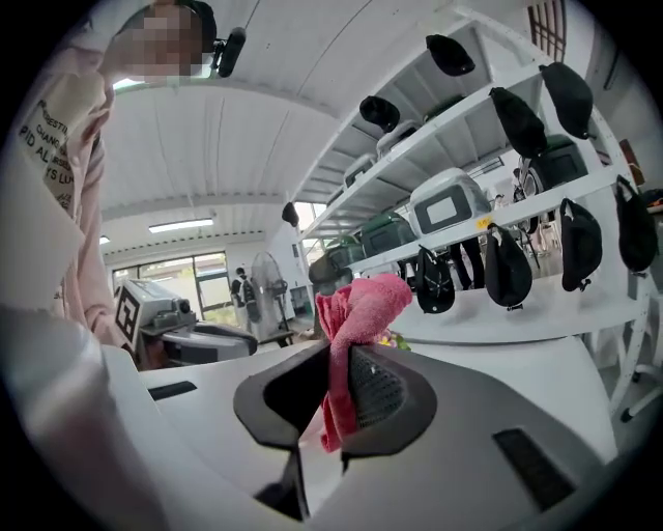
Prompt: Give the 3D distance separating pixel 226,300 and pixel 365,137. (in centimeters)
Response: 448.6 cm

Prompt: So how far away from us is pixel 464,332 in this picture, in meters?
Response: 0.478 m

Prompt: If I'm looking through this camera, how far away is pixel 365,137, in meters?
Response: 0.905 m

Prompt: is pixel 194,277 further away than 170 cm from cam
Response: yes

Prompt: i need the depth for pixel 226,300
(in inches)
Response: 139.4 in

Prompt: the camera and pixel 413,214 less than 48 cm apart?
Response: no

